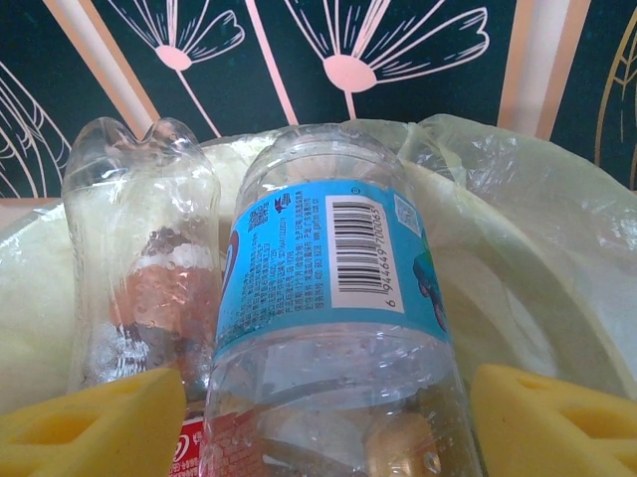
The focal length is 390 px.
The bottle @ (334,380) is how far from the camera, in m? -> 0.085m.
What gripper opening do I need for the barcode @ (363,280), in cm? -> 1.7cm.
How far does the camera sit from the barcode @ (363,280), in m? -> 0.096m.
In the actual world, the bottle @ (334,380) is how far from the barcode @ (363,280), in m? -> 0.024m.
